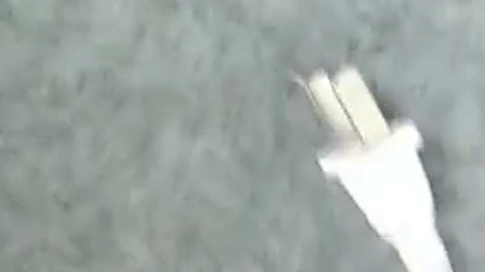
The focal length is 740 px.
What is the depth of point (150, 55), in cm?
16.5
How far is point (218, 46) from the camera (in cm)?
16.1
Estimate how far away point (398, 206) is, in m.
0.17
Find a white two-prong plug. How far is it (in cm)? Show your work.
Pixel: (380, 173)
Edge pixels: (311, 74), (444, 245)
Size in the image = √((444 − 311)² + (245 − 74)²) = 217 px
Physical size ≈ 5.0 cm
Distance = focal length × physical size ÷ size in the image = 740 × 5.0 ÷ 217 = 17.1 cm
